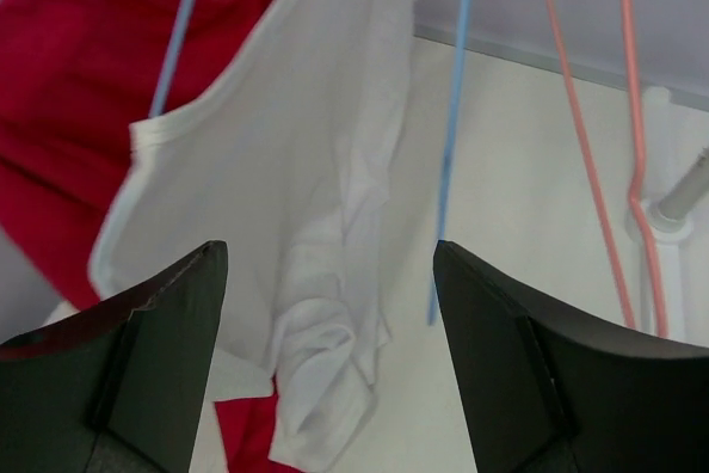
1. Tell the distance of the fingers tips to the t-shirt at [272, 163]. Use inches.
~9.6 in
